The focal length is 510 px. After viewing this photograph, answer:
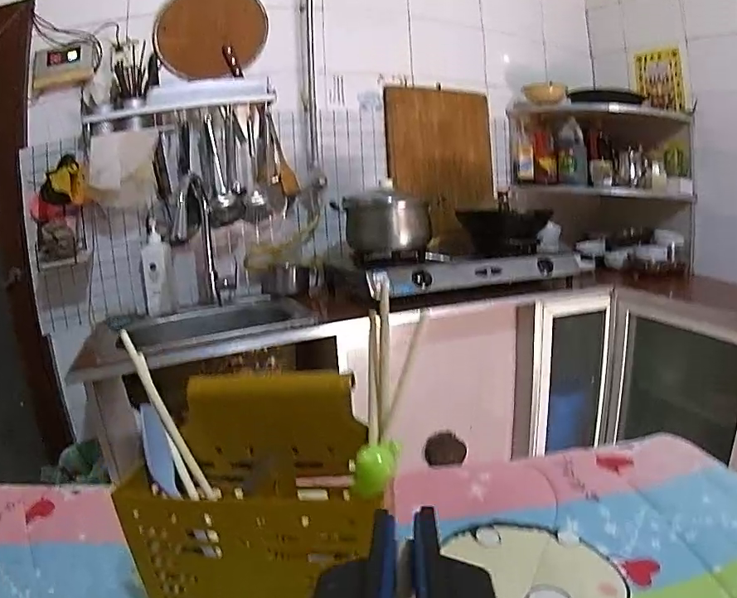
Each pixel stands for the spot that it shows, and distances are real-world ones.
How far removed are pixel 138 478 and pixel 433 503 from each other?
25.1cm

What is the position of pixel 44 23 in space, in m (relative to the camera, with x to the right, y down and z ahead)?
(-1.043, -0.947, 1.233)

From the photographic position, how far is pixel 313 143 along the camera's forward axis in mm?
1598

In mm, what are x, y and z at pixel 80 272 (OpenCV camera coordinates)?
(-900, -118, 1422)

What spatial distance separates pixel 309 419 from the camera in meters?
0.298

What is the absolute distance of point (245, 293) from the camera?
1574 mm

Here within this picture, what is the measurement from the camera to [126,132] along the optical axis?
1292mm

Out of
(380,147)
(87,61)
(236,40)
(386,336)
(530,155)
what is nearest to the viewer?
(386,336)

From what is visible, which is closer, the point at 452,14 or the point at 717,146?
the point at 717,146

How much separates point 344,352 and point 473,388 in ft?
1.461

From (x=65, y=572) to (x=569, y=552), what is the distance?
1.342 ft

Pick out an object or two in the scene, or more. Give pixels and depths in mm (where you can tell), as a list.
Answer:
- shiny metal sink [225,322]
- silver cooking pot [386,219]: 1372 mm
- steel gas stove [465,272]: 1355 mm

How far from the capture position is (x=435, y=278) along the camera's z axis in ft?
4.327

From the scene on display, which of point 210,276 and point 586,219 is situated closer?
point 210,276

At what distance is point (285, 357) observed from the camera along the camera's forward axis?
3.983 feet

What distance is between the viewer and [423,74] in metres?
1.777

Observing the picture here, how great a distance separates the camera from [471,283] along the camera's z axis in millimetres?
1359

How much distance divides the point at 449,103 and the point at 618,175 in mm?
686
